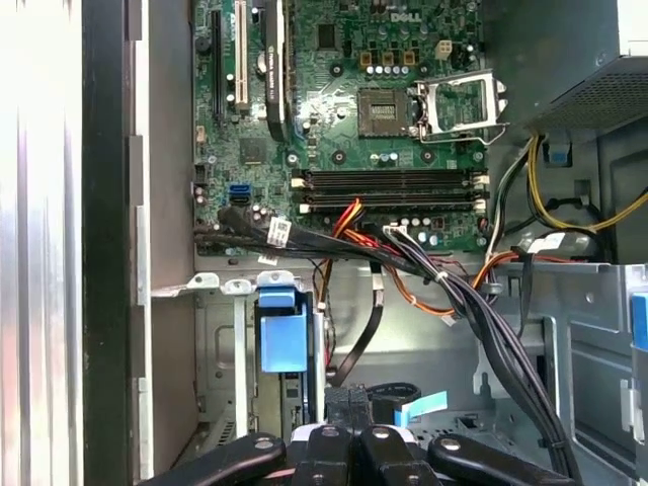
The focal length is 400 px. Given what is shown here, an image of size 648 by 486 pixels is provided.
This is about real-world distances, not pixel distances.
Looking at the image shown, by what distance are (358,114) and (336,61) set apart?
51 mm

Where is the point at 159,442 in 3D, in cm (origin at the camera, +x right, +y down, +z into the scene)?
(-9.7, 11.7, 23.7)

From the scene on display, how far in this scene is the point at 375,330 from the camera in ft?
0.963

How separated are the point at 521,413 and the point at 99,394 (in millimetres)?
281

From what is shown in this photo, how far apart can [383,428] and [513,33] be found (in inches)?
12.24

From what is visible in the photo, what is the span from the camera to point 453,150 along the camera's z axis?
340mm

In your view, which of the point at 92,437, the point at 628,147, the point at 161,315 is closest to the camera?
the point at 92,437

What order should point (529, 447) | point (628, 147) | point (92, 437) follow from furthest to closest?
point (628, 147) → point (529, 447) → point (92, 437)

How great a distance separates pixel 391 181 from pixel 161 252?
7.24 inches

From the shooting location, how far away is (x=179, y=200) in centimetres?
29.4

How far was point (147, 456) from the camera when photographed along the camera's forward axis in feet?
0.575

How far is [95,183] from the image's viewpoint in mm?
172

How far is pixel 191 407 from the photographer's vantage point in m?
0.311

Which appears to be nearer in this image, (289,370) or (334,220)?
(289,370)

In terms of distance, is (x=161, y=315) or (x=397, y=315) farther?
(x=397, y=315)

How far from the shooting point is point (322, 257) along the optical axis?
0.269m

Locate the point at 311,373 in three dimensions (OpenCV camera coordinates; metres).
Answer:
(-0.005, 0.063, 0.201)

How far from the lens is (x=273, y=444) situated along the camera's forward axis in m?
0.102

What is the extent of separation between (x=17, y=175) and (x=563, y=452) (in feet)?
1.460

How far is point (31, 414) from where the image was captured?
1.105 ft

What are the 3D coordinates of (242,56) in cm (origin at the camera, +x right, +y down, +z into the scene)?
(-6.4, -15.5, 32.4)

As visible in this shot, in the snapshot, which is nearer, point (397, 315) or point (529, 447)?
point (529, 447)

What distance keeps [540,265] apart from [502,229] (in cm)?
8.2
